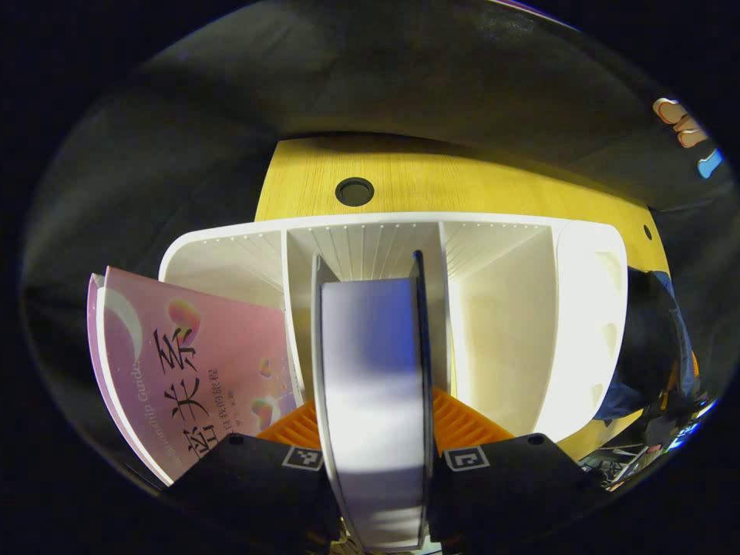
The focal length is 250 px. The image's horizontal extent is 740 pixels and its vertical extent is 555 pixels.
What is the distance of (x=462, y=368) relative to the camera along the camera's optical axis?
0.29 m

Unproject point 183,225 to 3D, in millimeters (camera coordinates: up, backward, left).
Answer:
(87, -280, 278)

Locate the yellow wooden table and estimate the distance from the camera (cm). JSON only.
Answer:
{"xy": [447, 181], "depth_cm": 35.1}

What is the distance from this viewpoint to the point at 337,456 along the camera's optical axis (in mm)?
66

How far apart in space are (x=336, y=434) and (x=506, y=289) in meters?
0.19

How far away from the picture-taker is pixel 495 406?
8.11 inches

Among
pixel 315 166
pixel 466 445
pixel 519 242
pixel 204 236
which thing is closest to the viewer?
pixel 466 445

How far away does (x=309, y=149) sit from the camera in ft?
1.10

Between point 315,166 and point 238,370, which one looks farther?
point 315,166

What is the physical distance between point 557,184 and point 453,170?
0.24 m

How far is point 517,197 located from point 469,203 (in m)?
0.10

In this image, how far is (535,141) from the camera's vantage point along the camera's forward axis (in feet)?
0.72

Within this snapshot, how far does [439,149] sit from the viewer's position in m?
0.34

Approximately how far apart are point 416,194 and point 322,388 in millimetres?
341

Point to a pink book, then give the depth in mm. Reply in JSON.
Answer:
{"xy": [200, 362], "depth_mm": 93}

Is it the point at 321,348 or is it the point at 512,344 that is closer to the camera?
the point at 321,348

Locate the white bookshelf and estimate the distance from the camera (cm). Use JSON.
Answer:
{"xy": [509, 324], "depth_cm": 19.5}

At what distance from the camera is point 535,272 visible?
15.7 cm

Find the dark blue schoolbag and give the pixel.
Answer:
(644, 339)

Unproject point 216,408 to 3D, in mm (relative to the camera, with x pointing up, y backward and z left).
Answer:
(-76, -92, 81)

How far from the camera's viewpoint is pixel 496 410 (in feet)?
0.67
